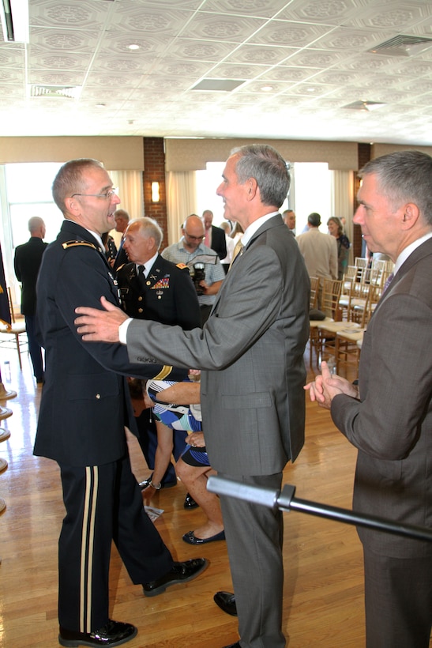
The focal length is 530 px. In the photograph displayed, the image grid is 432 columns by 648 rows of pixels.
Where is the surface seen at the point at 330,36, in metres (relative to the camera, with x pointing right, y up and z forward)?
(1.14, 2.87, 5.27)

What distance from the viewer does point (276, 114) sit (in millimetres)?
8969

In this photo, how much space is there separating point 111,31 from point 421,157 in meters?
4.50

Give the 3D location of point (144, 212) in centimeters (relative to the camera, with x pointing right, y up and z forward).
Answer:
(-154, 243, 1145)

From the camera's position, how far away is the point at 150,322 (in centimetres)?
165

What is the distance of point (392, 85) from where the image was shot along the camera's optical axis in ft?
24.1

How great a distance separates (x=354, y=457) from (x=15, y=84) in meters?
5.91

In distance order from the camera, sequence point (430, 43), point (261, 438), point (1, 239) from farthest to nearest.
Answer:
point (1, 239), point (430, 43), point (261, 438)

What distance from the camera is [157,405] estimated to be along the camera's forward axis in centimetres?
274

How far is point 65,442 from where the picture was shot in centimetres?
192

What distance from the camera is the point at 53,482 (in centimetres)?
358

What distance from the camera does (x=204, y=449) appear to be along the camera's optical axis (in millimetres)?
2619

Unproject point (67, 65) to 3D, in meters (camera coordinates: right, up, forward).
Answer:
(-1.64, 2.86, 5.83)

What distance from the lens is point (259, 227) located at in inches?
68.5

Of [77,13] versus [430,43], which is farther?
[430,43]

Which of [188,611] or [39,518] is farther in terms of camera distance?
[39,518]

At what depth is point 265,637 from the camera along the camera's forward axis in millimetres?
1822

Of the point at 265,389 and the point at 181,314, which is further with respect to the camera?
the point at 181,314

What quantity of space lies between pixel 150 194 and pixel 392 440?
1079 cm

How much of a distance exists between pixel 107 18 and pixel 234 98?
11.1ft

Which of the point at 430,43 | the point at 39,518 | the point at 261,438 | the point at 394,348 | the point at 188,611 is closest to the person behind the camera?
the point at 394,348

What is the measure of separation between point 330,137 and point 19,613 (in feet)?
37.8

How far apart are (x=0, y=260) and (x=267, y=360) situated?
264 centimetres
